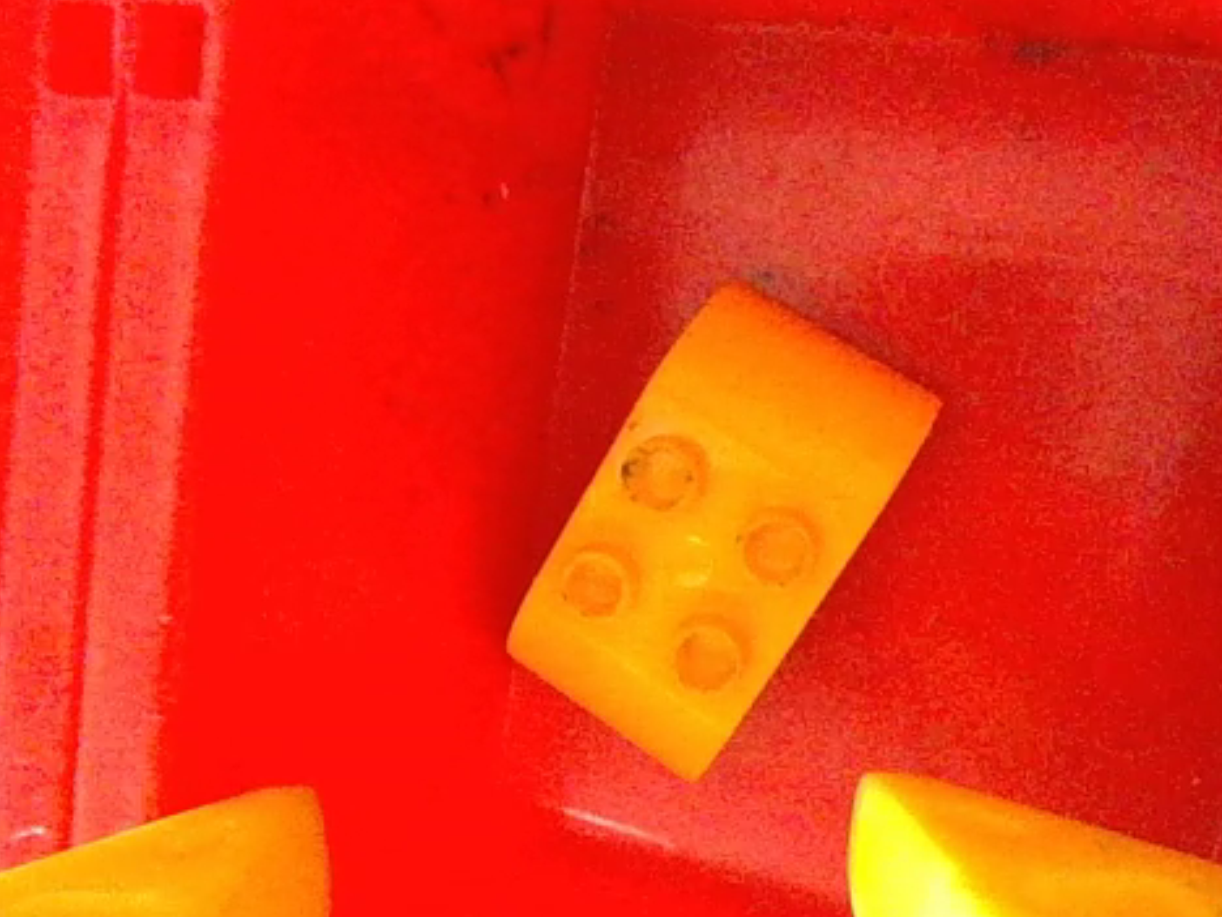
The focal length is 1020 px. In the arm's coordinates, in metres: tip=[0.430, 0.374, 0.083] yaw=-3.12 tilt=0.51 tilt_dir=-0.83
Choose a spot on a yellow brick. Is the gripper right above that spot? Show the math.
Yellow brick: pixel (719, 523)
Spot straight below the gripper: (683, 715)
Error right in the picture ≈ 0.005 m
Error up in the picture ≈ 0.024 m
Picture right, in the arm's axes = (cos(yaw), sin(yaw)) = (cos(-3.12), sin(-3.12)) = (-1.000, -0.022)
Picture up, in the arm's axes = (-sin(yaw), cos(yaw)) = (0.022, -1.000)
Move = error right × picture right + error up × picture up = 0.005 × (-1.000, -0.022) + 0.024 × (0.022, -1.000) = (-0.004, -0.024) m
Target = tip + move = (0.430, 0.374) + (-0.004, -0.024) = (0.426, 0.350) m
Distance to move = √((-0.004)² + (-0.024)²) = 0.024 m
Lined up (within 0.02 m)? 0.024 ≥ 0.02, so no
